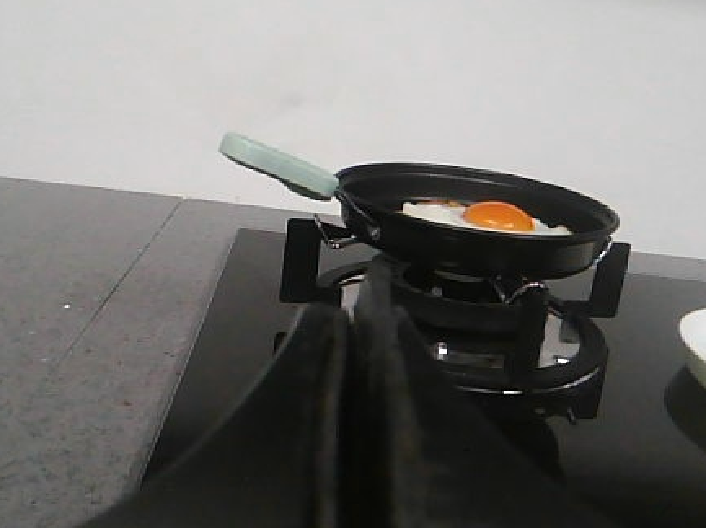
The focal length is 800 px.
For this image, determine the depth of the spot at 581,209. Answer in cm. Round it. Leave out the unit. 48
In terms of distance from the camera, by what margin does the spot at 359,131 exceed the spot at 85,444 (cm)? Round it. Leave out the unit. 39
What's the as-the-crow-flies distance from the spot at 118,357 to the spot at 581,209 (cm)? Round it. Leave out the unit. 28
